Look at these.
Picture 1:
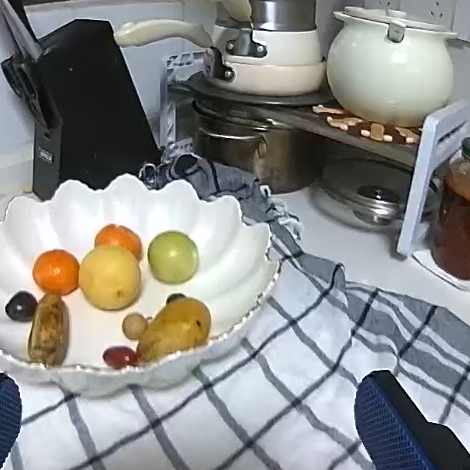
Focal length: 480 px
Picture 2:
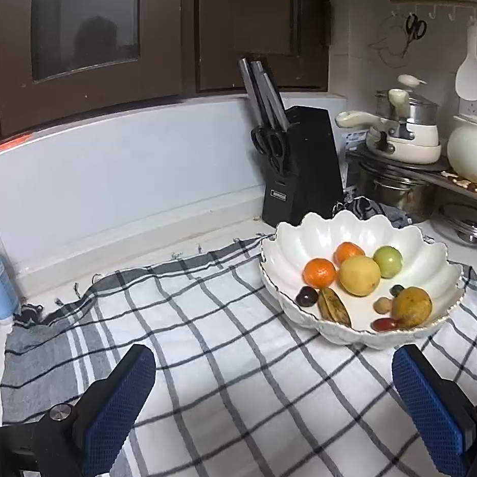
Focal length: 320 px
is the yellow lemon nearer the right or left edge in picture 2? right
